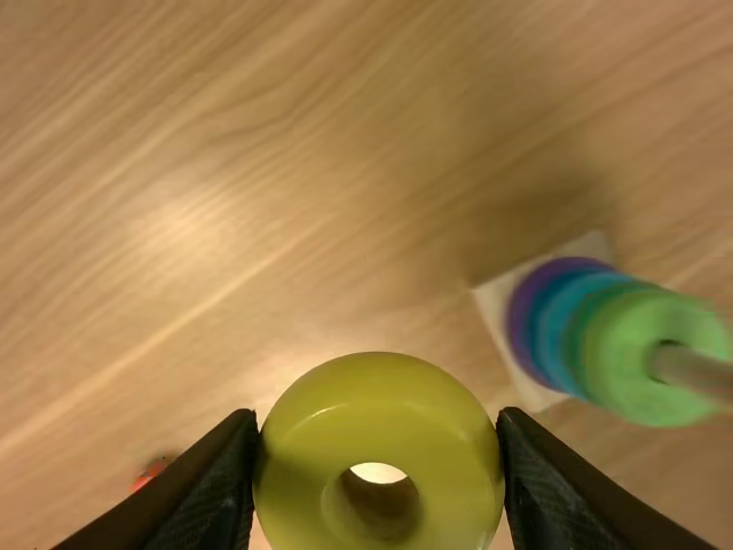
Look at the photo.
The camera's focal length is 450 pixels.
Depth of the blue layers at pixel (x=552, y=334) from the viewer in cm? Digits only.
21.1
Depth estimate for the peg at pixel (x=691, y=371), please. (in cm) Digits only.
15.0
From the camera, how far is the spot at (x=688, y=313) in cm? Digits only.
16.8
